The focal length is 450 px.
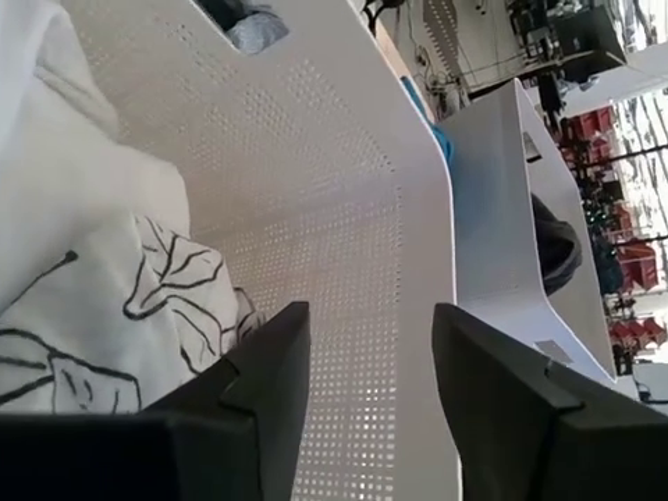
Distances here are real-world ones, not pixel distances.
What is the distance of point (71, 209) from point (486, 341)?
128 mm

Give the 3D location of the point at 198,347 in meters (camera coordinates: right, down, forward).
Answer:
(-0.053, 0.038, 0.175)

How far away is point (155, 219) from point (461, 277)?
17.26 inches

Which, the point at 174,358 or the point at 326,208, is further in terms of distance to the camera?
the point at 326,208

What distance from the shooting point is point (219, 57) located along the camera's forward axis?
20.4cm

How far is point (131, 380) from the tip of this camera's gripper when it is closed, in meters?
0.076

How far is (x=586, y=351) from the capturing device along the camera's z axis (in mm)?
528

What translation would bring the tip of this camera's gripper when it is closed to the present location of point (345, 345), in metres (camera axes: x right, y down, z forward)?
(-0.005, 0.028, 0.111)

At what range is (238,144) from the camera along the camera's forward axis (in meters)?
0.244

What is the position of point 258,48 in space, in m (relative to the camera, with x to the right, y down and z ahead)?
(-0.034, -0.090, 0.198)

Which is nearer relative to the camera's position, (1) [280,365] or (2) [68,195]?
(1) [280,365]

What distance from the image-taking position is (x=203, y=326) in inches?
7.01

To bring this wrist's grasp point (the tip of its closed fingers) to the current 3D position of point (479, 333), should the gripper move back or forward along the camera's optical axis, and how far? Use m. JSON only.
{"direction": "back", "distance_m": 0.023}

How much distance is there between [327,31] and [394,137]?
0.201 ft

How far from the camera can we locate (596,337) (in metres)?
0.674

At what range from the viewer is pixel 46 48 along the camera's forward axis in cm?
14.5

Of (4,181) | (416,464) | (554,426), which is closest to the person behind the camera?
(554,426)

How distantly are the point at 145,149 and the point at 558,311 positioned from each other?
688mm

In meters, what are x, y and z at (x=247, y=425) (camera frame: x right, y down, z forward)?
(-0.011, 0.022, 0.055)

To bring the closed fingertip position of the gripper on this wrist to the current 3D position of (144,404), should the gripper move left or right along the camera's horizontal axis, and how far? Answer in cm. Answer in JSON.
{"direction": "left", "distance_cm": 6.9}

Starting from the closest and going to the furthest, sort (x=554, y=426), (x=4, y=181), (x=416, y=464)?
(x=554, y=426) → (x=4, y=181) → (x=416, y=464)

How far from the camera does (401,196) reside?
0.787ft

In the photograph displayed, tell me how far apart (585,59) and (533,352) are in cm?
422.3

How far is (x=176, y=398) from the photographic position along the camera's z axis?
61 millimetres

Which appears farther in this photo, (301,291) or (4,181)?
(301,291)

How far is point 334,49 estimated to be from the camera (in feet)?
0.631

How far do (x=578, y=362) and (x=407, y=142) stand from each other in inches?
18.33
